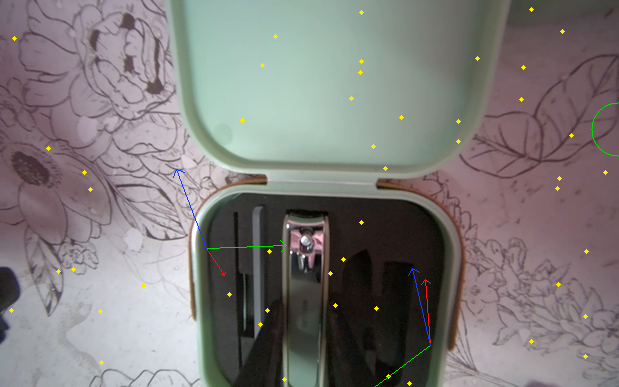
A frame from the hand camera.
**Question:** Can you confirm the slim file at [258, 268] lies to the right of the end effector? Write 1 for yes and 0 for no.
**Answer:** 0

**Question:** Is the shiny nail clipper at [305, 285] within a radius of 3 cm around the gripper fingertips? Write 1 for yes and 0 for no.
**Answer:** 1

